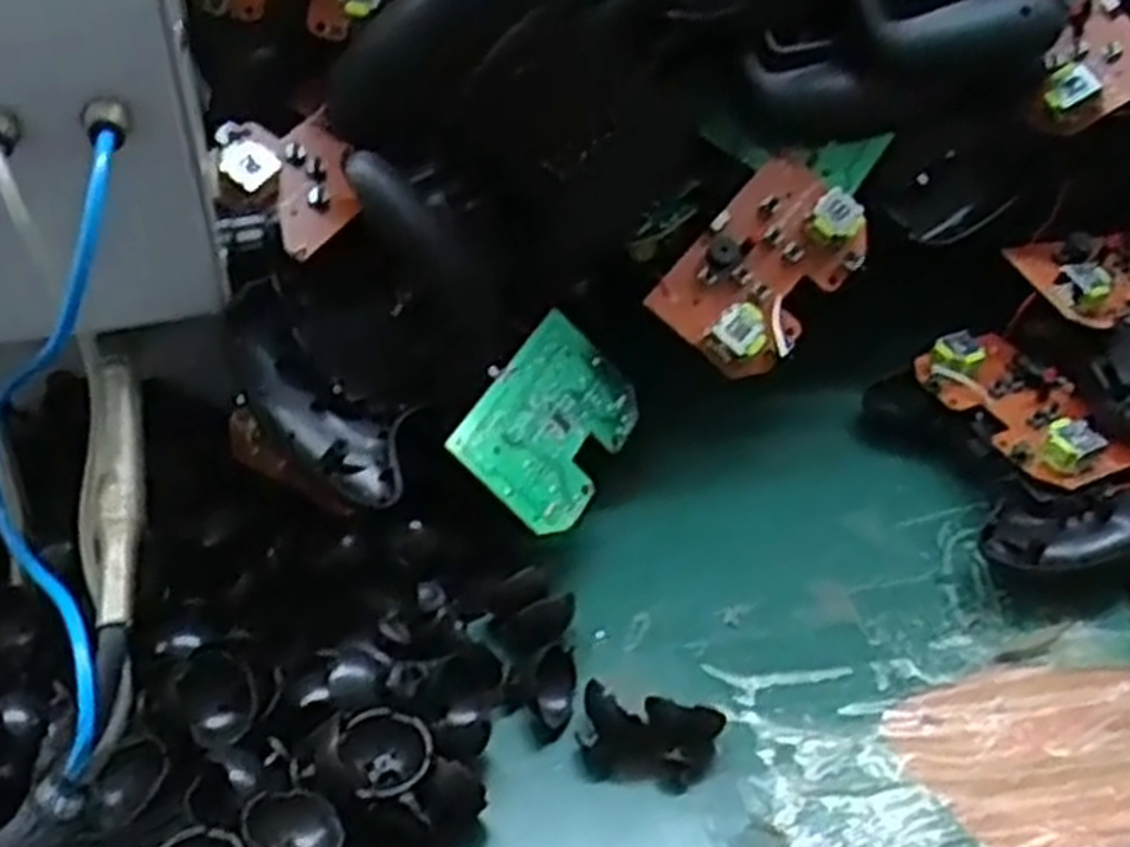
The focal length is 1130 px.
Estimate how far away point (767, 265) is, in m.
0.45
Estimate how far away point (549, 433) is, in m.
0.42
